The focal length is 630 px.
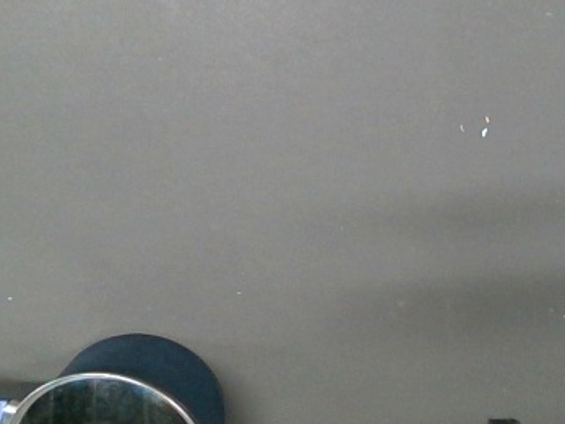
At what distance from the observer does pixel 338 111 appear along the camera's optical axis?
0.520m

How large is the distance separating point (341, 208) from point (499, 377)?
0.710 ft

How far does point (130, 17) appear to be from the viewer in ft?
1.708

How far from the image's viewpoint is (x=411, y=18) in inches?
19.46

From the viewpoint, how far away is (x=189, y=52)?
52.2 cm

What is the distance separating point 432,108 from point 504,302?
0.185 m

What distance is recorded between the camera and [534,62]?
1.611 feet

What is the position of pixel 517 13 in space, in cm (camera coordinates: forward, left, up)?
(48.3, -18.6, 15.7)

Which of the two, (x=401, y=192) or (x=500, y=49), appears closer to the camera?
(x=500, y=49)

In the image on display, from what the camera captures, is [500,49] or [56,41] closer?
[500,49]

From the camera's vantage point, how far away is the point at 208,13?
20.17 inches

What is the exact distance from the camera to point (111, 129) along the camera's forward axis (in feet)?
1.789

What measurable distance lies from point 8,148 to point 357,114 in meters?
0.298

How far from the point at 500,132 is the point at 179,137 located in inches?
10.57

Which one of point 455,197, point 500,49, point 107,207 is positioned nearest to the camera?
point 500,49

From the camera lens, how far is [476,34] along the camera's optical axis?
1.612 ft

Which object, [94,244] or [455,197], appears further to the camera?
[94,244]

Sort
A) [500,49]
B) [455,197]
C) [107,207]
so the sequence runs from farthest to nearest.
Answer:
[107,207] > [455,197] > [500,49]

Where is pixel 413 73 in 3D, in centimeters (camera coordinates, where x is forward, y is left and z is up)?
(50.5, -10.7, 11.2)

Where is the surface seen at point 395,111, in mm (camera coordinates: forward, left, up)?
(514, -94, 83)

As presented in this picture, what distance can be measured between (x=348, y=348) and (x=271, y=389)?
0.083 metres

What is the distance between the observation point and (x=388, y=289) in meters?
0.553

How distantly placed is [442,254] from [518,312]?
0.294 feet
